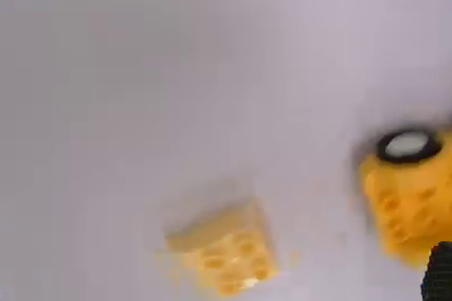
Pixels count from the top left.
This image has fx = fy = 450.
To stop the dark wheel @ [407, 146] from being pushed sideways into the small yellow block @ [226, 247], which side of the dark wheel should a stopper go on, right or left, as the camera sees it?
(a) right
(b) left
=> (b) left
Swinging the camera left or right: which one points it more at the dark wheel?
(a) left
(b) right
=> (b) right
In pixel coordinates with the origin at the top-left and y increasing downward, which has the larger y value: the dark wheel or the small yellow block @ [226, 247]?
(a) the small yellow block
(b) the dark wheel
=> (a) the small yellow block
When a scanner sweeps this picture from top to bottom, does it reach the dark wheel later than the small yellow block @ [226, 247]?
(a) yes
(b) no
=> (b) no
